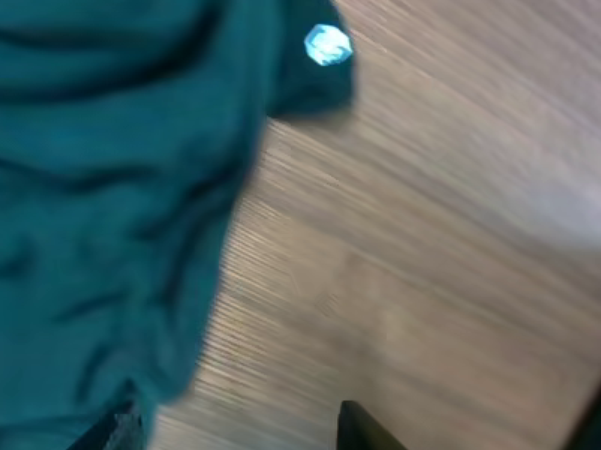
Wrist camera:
For alignment with the garment seen at (14, 123), what lateral step should the arm take, in centimetres? Left 7.5 cm.
Sighting down the gripper, is the small white logo within 3 cm of that line? No.
What forward advance puts the fingertips level with the garment seen at (14, 123), in centimetres? About 9.1 cm.
